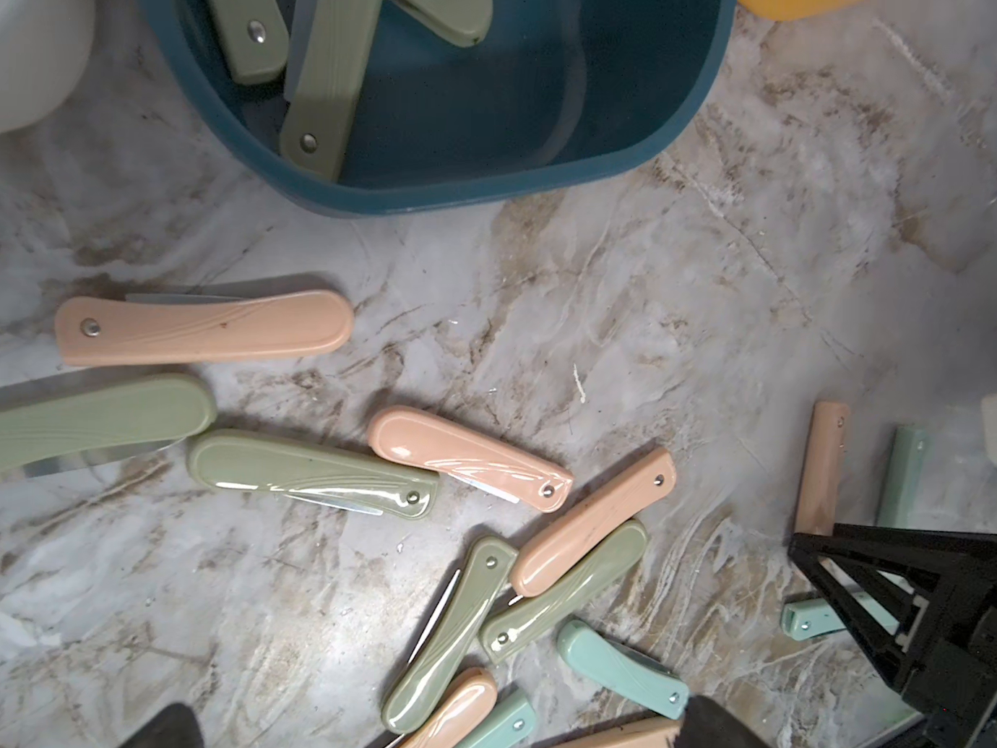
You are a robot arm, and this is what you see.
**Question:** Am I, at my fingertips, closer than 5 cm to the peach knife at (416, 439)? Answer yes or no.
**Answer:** no

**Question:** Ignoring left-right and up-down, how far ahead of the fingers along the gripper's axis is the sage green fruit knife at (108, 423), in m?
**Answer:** 0.09 m

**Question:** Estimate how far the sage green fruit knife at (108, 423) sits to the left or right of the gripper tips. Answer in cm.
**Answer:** left 12 cm

